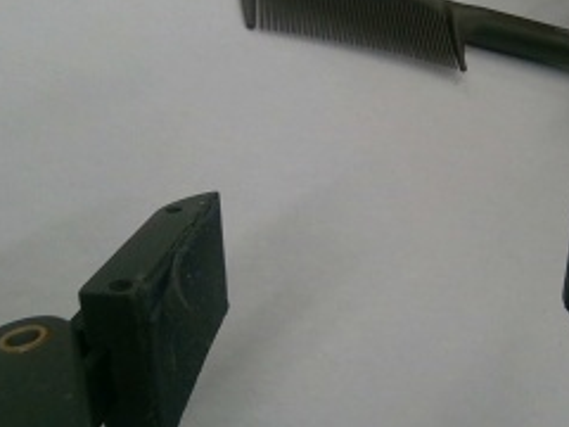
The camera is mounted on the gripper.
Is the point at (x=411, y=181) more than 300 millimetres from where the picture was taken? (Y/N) N
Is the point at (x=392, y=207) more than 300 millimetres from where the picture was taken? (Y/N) N
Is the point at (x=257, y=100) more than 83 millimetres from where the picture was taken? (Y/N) Y
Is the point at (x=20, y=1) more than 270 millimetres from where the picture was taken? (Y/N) N
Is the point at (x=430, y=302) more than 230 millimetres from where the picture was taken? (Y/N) N
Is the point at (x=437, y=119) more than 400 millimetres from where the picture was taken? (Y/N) N
